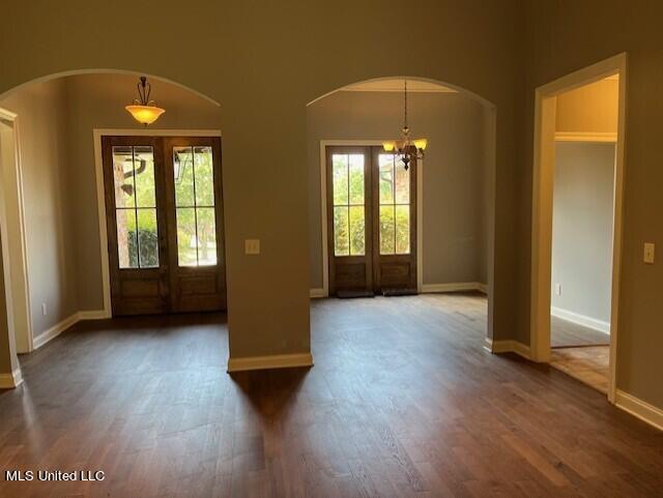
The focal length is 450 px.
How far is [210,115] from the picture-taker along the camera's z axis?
6.28 metres

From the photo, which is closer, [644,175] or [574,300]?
[644,175]

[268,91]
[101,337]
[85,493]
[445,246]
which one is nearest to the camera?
[85,493]

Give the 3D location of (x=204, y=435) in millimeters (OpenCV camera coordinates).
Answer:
(-804, 1181, 2871)

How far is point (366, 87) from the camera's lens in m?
7.21

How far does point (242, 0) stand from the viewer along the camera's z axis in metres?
3.79

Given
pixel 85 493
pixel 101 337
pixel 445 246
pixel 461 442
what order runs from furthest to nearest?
1. pixel 445 246
2. pixel 101 337
3. pixel 461 442
4. pixel 85 493

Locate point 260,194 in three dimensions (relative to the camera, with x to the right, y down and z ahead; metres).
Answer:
(-0.62, -0.48, 3.94)

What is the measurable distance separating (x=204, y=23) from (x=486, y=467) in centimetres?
383

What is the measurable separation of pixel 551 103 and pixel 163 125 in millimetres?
4749

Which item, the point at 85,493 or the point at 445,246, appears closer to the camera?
the point at 85,493

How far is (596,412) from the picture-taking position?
10.2 feet

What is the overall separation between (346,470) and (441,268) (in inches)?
223

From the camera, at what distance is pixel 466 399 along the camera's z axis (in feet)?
11.1

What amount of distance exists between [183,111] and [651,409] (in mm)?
5992

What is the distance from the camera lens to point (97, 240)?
6129 millimetres

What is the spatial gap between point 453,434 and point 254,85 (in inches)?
122

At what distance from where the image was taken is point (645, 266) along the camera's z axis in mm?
2965

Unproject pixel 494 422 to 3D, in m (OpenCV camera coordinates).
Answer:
(1.08, 1.15, 2.99)

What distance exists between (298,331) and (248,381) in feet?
2.06

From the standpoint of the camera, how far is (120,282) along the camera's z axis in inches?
246

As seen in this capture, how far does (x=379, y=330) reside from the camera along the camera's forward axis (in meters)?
5.33

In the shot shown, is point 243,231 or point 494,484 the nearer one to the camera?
point 494,484
